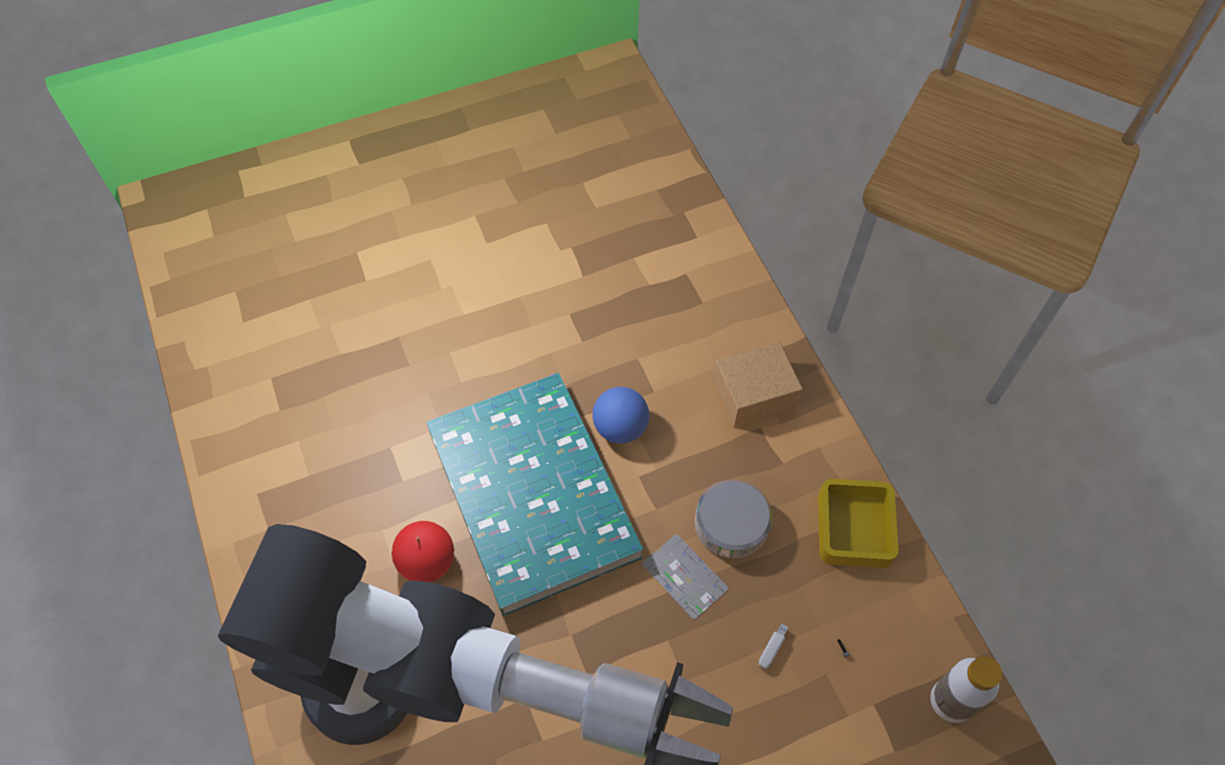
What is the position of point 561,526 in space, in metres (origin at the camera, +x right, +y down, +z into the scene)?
(-0.057, 0.160, 1.208)

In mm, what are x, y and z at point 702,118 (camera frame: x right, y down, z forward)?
(232, -678, 2783)

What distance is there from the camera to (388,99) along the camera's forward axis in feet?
5.053

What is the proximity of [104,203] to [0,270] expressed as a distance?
28.0 centimetres

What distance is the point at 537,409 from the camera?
4.202ft

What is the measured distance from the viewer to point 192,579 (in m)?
2.169

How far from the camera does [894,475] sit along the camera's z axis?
7.515 feet

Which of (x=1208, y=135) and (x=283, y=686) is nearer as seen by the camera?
(x=283, y=686)

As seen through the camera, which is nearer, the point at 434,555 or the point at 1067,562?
the point at 434,555

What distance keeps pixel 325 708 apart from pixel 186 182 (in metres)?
0.772

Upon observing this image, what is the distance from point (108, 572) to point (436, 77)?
4.203 ft

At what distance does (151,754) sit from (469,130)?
131.4 cm

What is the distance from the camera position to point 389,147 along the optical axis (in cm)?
151.7

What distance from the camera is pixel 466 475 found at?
1.238m

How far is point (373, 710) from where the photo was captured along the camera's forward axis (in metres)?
1.102

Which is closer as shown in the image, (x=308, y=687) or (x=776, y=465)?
(x=308, y=687)

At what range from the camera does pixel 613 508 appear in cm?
122.0
